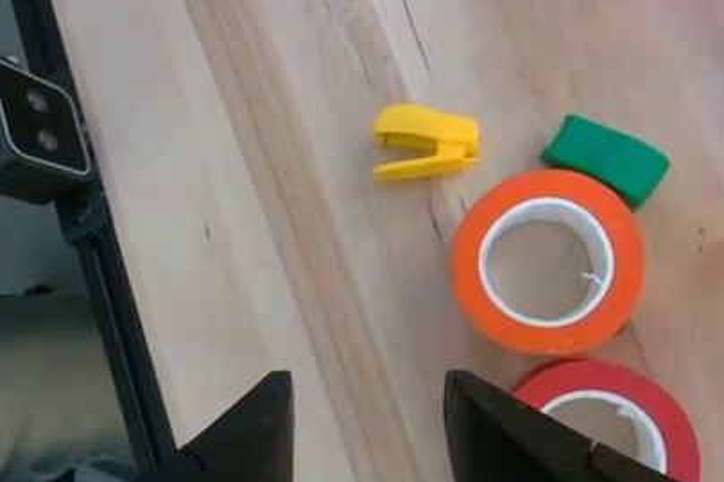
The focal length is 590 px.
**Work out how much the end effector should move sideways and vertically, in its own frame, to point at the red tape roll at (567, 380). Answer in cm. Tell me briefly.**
Go 6.7 cm to the right and 3.4 cm down.

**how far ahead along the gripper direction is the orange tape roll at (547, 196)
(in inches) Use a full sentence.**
The remaining forward travel before the fingers are even with the orange tape roll at (547, 196) is 3.8 in.

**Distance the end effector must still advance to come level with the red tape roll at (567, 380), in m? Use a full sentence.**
To be level with the red tape roll at (567, 380), the gripper must still advance 0.072 m.

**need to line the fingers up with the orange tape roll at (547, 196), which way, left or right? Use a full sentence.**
Relative to my fingers, the orange tape roll at (547, 196) is on my right.

